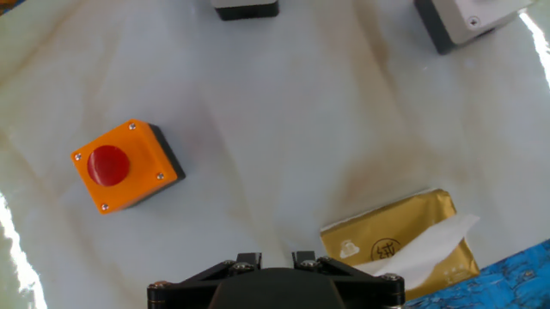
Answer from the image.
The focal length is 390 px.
range the surface at (518, 79) to the surface at (290, 61): 257 mm.
dist the surface at (161, 52) to the surface at (406, 140): 303 mm.
lens-to-surface at (518, 79) distance: 436 mm.
the surface at (161, 52) depth (from camera): 463 mm.
straight-line distance the surface at (275, 15) to the surface at (67, 289): 407 mm.
estimated depth of the surface at (67, 289): 462 mm.
